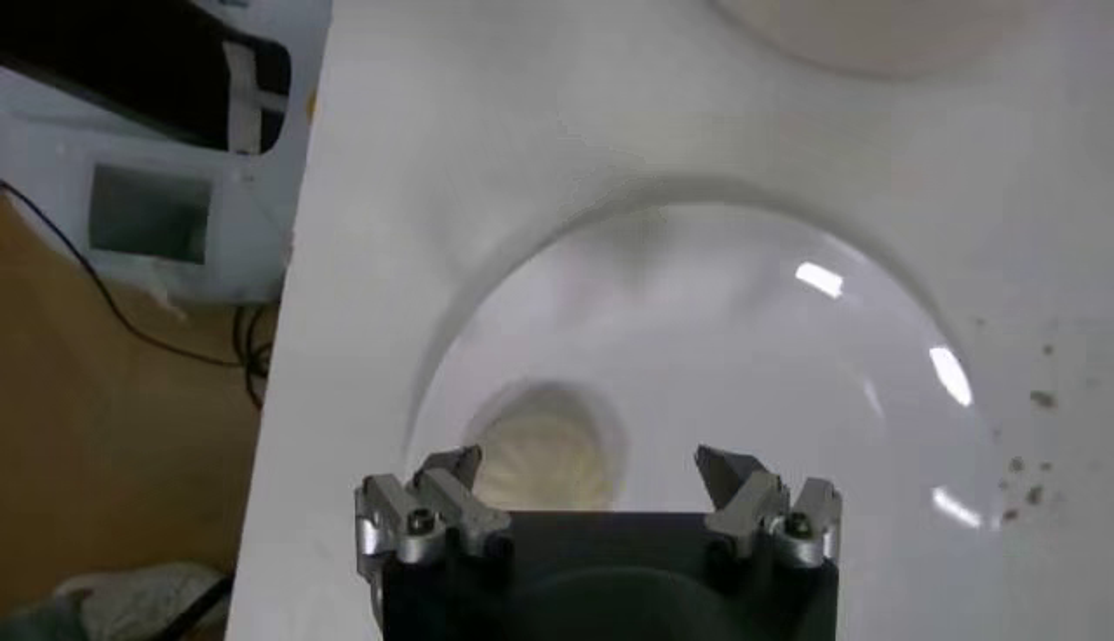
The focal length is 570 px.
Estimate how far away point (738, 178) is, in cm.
33.6
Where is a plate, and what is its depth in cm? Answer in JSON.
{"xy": [740, 338], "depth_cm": 32.5}
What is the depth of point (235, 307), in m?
0.95
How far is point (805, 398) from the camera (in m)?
0.33
